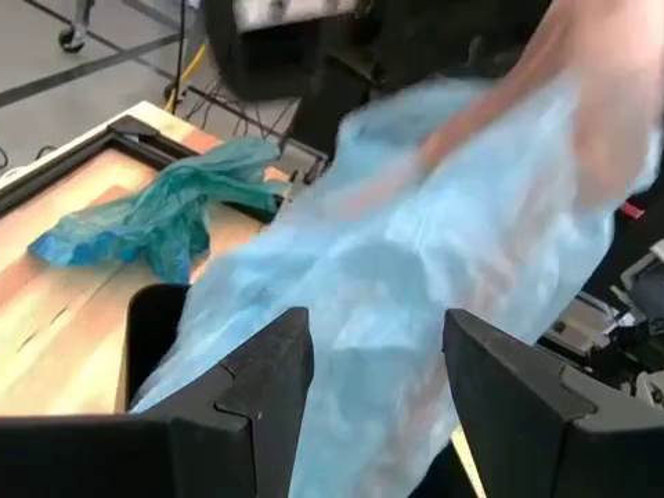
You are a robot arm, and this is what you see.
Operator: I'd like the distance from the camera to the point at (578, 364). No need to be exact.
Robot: around 85 cm
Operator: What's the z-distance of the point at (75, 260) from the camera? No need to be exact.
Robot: around 49 cm
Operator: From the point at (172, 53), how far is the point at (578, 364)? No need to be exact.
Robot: around 300 cm
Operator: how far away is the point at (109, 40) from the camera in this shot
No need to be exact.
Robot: around 263 cm
